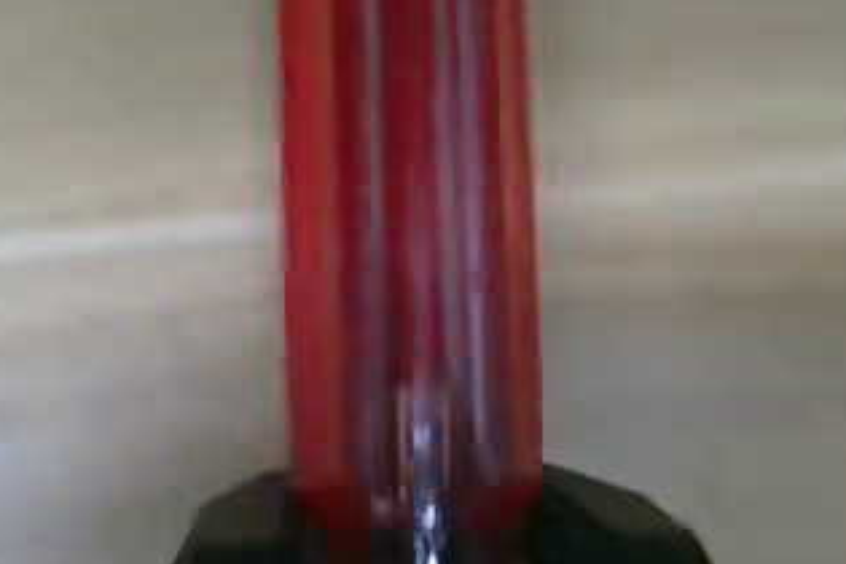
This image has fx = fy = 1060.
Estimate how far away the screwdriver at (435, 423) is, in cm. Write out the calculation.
Physical span ≈ 2.1 cm
Opposite edges: (291, 427), (538, 421)
Span in the image = √((538 - 291)² + (427 - 421)²) = 247 px
Distance = focal length · physical span / span in the image = 1060 · 2.1 / 247 = 9.0 cm
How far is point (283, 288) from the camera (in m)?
0.102
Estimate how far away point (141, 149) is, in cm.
10.5
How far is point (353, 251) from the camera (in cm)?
8.8
